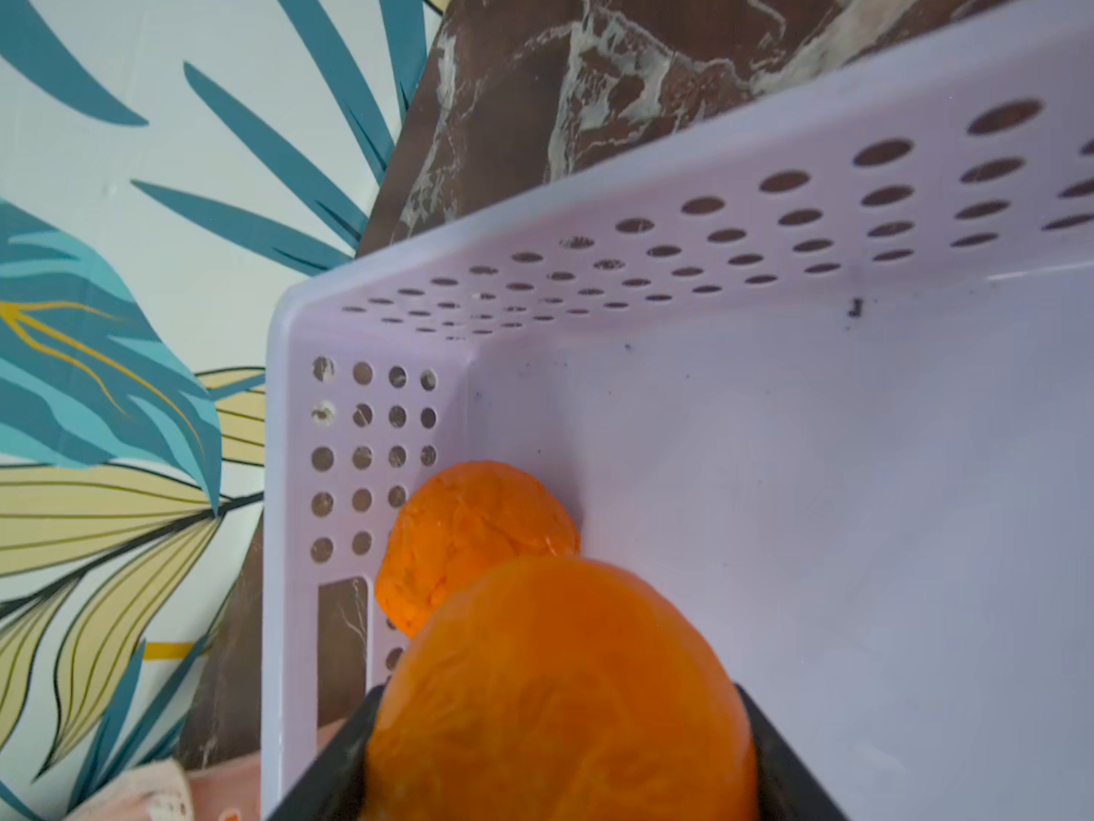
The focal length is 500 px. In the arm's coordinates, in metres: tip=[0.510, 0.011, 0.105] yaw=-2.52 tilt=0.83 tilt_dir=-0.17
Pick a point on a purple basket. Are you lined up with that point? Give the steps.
Purple basket: pixel (853, 180)
Going straight down, the gripper lands at: (709, 617)
Offset right in the image ≈ 0.051 m
Offset up in the image ≈ 0.090 m
Image right, in the arm's axes = (cos(yaw), sin(yaw)) = (cos(-2.52), sin(-2.52)) = (-0.813, -0.582)
Image up, in the arm's axes = (-sin(yaw), cos(yaw)) = (0.582, -0.813)
Move = offset right * image right + offset up * image up = 0.051 * (-0.813, -0.582) + 0.090 * (0.582, -0.813) = (0.011, -0.103) m
Goal = tip + move = (0.510, 0.011) + (0.011, -0.103) = (0.521, -0.092) m
Distance to move = sqrt(0.011^2 + (-0.103)^2) = 0.104 m
Lined up (within 0.02 m)? 0.104 >= 0.02, so no
